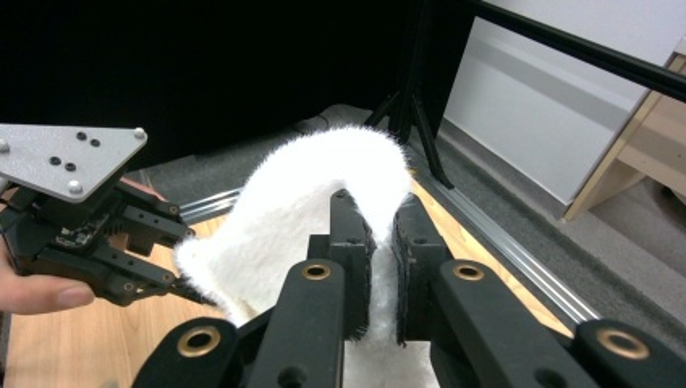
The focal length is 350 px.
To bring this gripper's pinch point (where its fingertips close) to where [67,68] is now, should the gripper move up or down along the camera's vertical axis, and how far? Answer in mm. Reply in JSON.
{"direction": "up", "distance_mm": 378}

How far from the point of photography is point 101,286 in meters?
0.207

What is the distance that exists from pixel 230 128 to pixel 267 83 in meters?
0.250

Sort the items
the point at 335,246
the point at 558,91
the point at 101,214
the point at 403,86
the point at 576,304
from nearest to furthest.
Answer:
the point at 335,246 → the point at 101,214 → the point at 576,304 → the point at 558,91 → the point at 403,86

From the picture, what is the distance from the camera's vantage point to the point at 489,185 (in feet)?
5.036

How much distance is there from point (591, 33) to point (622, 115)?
0.914 feet

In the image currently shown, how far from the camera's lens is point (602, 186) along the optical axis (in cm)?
132.8

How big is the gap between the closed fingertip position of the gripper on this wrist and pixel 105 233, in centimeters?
19.8

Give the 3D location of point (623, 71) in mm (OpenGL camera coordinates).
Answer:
(650, 282, -807)

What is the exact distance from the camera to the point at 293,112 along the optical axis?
1.613 m

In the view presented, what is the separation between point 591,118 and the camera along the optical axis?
1.182 meters

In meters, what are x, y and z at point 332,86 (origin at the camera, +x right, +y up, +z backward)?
(-0.045, 0.493, -1.619)

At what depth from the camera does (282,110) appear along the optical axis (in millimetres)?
1572

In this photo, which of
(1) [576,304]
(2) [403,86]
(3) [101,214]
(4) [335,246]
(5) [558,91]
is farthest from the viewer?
(2) [403,86]

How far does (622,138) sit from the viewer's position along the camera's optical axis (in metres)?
1.130

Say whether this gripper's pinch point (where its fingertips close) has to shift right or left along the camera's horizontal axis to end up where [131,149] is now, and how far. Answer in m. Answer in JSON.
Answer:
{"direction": "left", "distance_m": 0.128}

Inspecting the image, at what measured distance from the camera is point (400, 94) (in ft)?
4.927

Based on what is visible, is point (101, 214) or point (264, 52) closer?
point (101, 214)

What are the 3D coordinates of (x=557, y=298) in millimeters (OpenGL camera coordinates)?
(699, -341, -1135)

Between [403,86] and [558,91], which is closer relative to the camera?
[558,91]

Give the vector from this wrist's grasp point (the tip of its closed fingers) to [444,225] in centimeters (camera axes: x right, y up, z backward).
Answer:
(15.1, -4.4, -44.2)

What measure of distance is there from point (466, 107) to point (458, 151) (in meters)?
0.210

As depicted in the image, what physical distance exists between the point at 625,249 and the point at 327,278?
163.0 centimetres

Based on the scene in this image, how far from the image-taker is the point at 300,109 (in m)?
1.616

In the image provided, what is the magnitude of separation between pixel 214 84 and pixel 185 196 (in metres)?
0.457

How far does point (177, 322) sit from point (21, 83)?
1.042 meters

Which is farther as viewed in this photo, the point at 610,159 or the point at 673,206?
the point at 673,206
